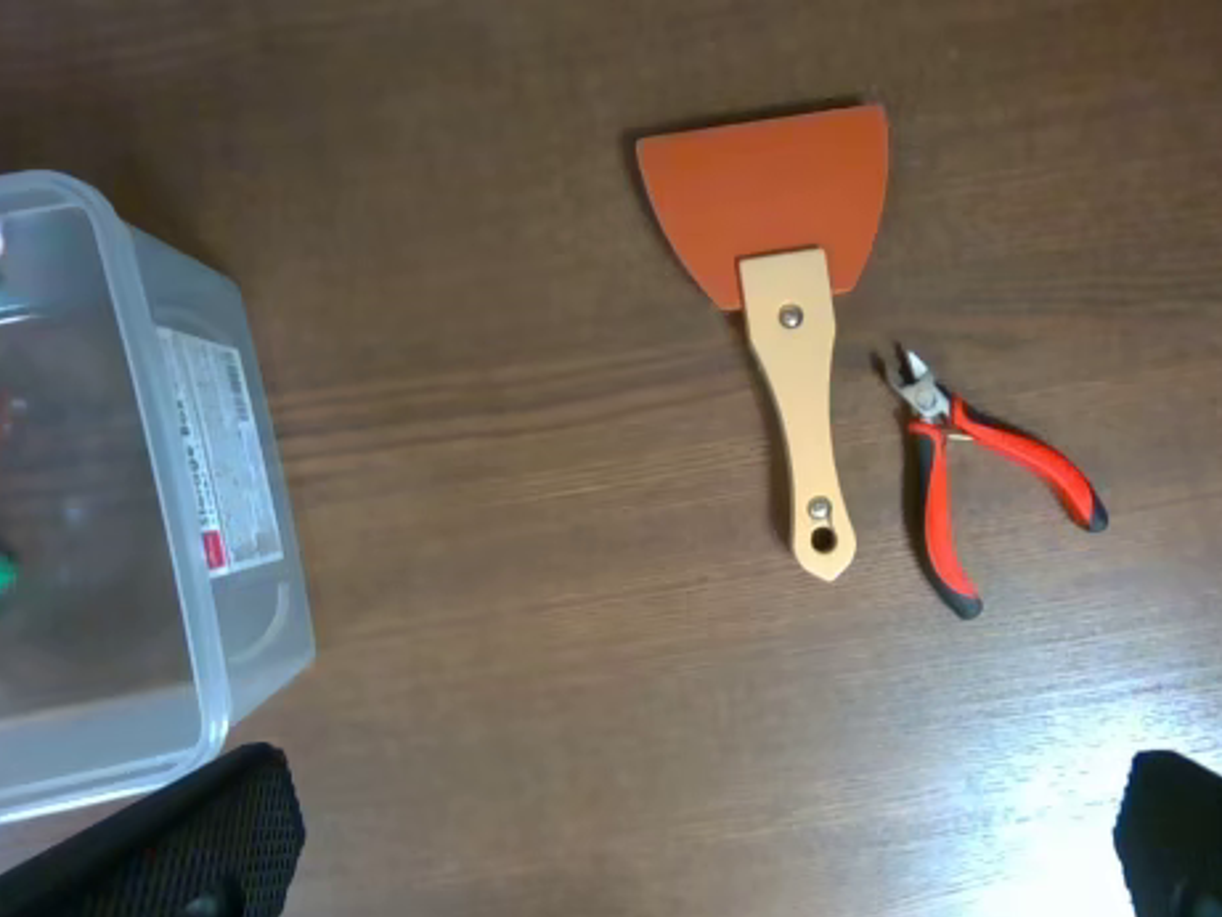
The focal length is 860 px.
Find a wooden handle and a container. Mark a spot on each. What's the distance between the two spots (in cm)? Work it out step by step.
Wooden handle: pixel (788, 282), depth ≈ 33.7 cm
Container: pixel (75, 701), depth ≈ 35.2 cm
Gap across the image ≈ 33.8 cm
Depth gap = 35.2 - 33.7 = 1.5 cm
Straight-line distance = √(gap across the image² + depth gap²) = √(33.8² + 1.5²) = 33.8 cm
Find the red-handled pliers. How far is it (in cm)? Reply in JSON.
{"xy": [947, 420], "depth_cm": 34.9}
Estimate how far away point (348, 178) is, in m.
0.349
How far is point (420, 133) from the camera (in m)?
0.349
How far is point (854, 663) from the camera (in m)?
0.358
